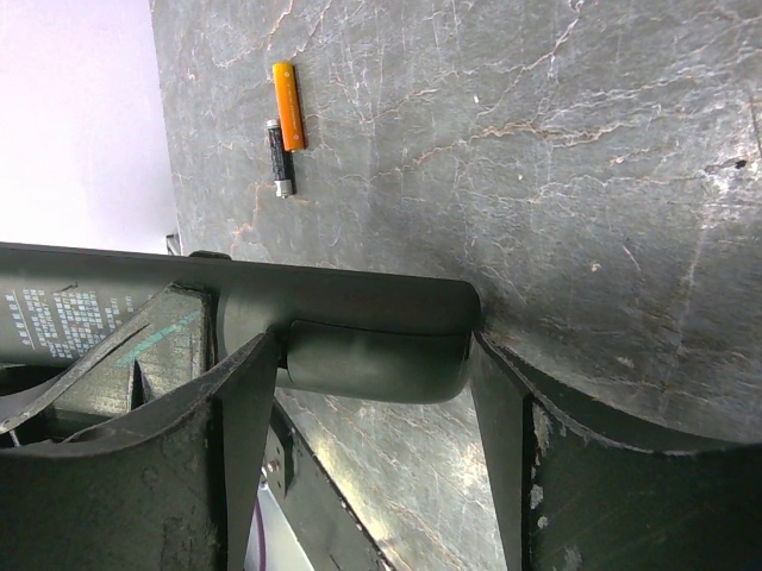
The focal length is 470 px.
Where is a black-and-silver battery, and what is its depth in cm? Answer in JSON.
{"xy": [283, 187], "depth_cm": 26.1}
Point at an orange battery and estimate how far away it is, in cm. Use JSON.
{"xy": [287, 95], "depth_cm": 23.4}
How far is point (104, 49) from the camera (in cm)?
49.3
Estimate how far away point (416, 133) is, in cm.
17.0
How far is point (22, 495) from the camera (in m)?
0.046
